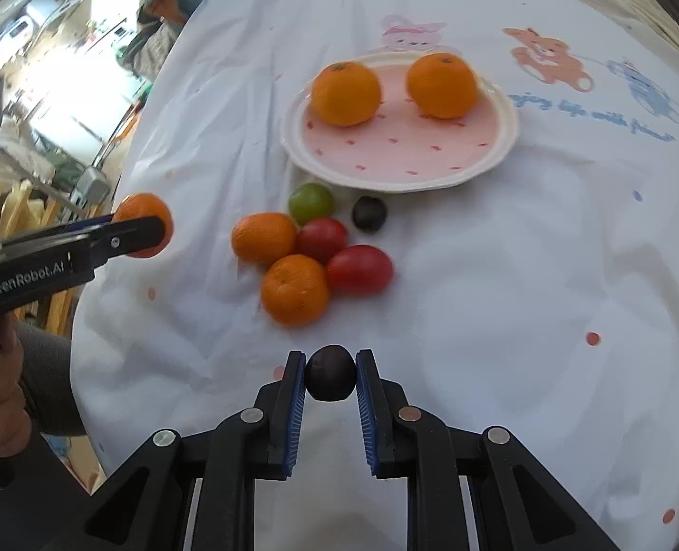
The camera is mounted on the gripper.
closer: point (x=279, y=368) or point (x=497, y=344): Point (x=497, y=344).
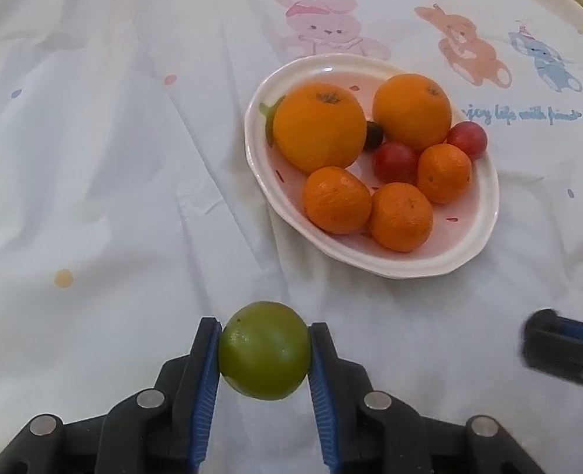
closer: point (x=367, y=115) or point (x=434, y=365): Point (x=434, y=365).
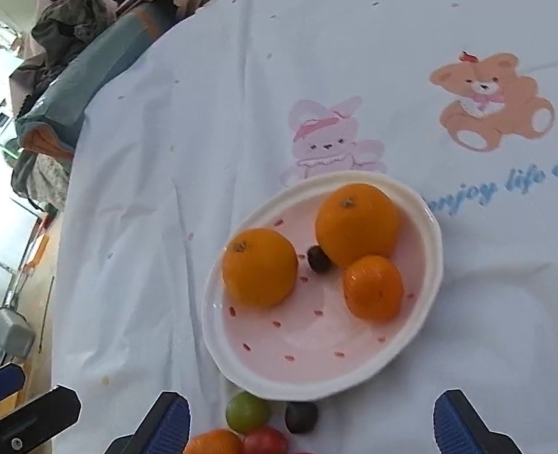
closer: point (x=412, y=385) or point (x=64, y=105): Point (x=412, y=385).
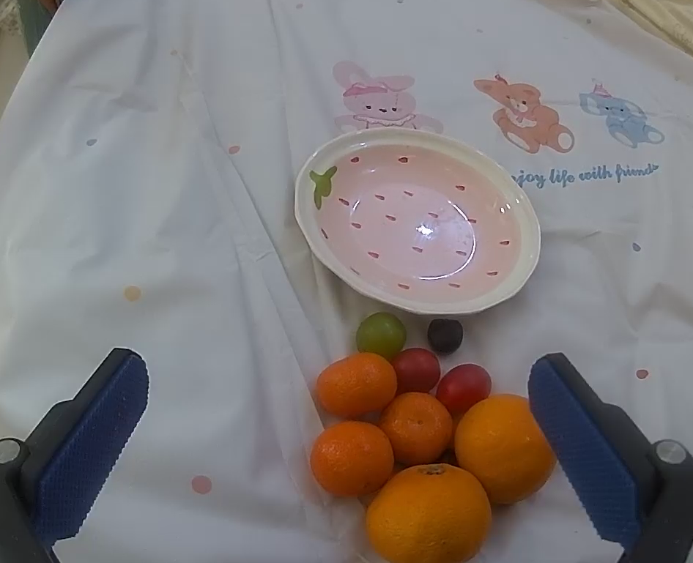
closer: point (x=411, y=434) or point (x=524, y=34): Point (x=411, y=434).
